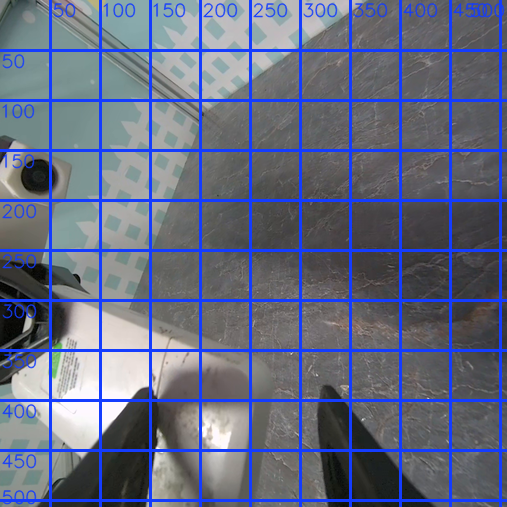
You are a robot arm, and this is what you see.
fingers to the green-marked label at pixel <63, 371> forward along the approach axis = 3.0 centimetres
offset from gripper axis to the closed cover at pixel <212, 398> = left by 0.7 centimetres, then up by 0.7 centimetres
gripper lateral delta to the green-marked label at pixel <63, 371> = left by 7.7 centimetres
